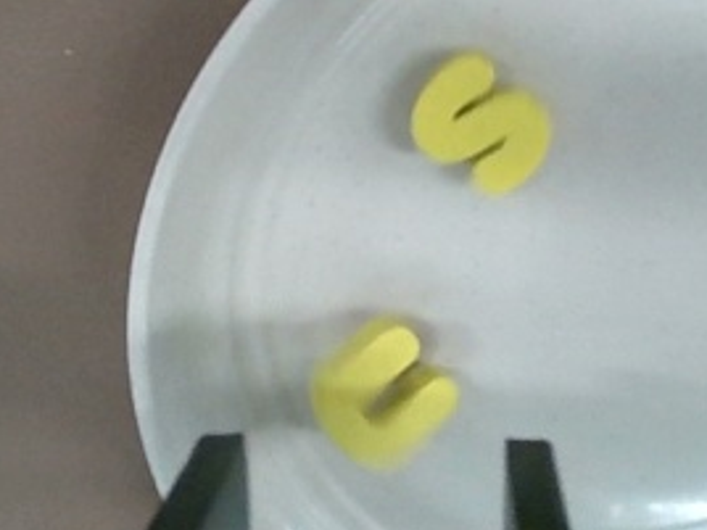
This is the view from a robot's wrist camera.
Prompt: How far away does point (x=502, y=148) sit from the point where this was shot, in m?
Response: 0.179 m.

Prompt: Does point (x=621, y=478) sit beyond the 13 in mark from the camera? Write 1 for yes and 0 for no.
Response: 0

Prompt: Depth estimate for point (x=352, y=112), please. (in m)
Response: 0.180 m.

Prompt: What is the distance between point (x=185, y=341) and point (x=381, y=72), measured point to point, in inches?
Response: 2.3 in.

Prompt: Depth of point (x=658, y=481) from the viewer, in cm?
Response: 21.7 cm.

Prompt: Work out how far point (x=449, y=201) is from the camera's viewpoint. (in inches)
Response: 7.5 in.

